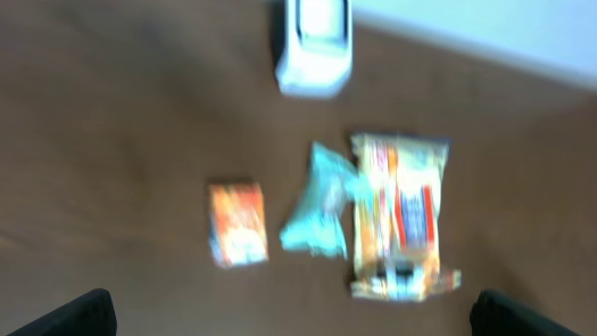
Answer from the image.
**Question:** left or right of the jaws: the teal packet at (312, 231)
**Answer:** Looks like right.

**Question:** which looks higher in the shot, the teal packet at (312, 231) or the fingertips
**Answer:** The teal packet at (312, 231) is higher in the shot.

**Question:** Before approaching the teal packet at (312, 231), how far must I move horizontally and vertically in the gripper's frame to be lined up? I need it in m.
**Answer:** Move the gripper 0.023 m right and 0.154 m down.

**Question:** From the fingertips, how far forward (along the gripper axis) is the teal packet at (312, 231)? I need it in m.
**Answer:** That'd be 0.265 m.

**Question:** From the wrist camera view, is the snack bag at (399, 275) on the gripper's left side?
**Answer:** Nope.

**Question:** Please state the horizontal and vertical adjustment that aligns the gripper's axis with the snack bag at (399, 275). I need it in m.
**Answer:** To center the snack bag at (399, 275) on the tool axis, the gripper moves 0.121 m right and 0.201 m down.

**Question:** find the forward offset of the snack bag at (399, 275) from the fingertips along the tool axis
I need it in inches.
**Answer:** 9.8 in more.

